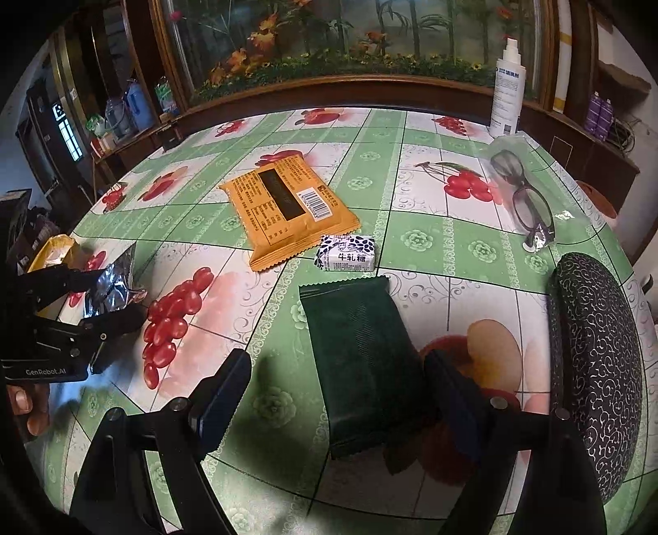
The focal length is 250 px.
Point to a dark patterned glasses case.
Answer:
[592, 370]

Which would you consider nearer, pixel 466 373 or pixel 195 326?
pixel 466 373

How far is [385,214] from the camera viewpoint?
0.612 ft

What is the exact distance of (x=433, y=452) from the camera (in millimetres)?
90

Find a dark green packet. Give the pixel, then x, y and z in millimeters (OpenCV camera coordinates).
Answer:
(362,362), at (12, 36, 112)

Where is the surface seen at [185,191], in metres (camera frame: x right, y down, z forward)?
(-0.190, -0.116, 0.263)

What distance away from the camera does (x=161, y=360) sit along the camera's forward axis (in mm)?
130

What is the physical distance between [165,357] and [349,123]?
36.6 centimetres

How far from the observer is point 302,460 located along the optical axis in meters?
0.096

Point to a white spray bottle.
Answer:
(508, 90)

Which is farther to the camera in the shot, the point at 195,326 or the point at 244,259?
the point at 244,259

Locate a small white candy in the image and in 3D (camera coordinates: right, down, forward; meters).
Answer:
[347,257], at (0.007, -0.015, 0.149)

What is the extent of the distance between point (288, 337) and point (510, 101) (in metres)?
0.403

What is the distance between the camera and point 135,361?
0.130 m

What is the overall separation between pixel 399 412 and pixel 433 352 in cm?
3.0

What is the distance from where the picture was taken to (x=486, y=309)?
0.130 metres

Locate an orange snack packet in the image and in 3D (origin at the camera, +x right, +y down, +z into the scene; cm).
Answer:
[288, 210], at (-3.3, -5.1, 16.9)

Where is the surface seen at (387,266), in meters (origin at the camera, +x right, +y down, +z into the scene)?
(0.032, -0.011, 0.157)

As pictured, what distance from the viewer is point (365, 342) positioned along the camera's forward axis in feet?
0.390

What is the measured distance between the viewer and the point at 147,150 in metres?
1.021

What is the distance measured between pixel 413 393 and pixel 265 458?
0.077m

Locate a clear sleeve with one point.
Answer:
(522,197)

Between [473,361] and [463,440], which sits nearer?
[463,440]
